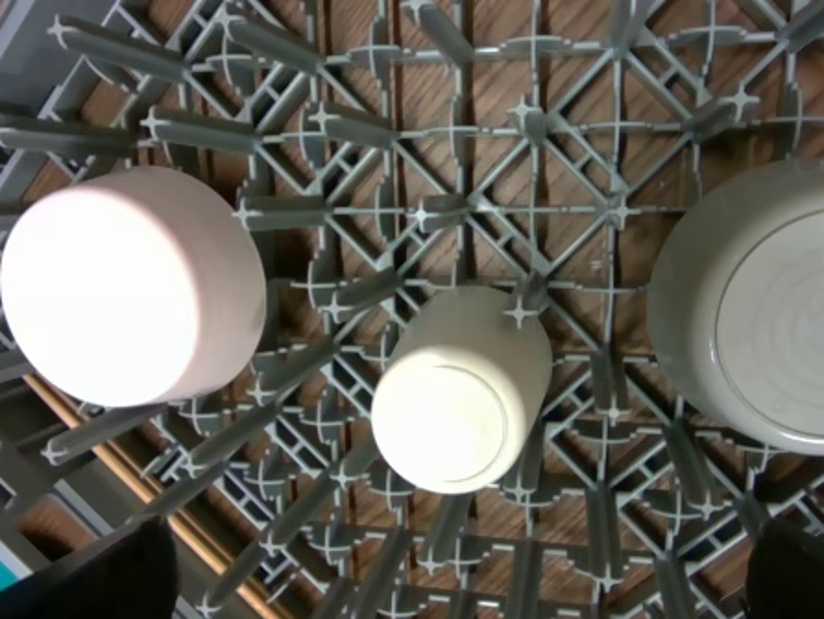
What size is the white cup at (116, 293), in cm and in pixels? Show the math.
Real size ≈ 11.2 cm
Edges: (7, 321), (258, 258)
Size in the image = √((258 - 7)² + (321 - 258)²) = 259 px
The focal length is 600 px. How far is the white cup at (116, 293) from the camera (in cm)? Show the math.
Depth = focal length · real size / size in the image = 600 · 11.2 / 259 = 25.9 cm
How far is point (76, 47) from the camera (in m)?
0.244
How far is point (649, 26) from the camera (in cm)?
27.4
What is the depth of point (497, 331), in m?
0.237
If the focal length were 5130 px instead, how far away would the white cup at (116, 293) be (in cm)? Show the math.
Depth = focal length · real size / size in the image = 5130 · 11.2 / 259 = 221.8 cm
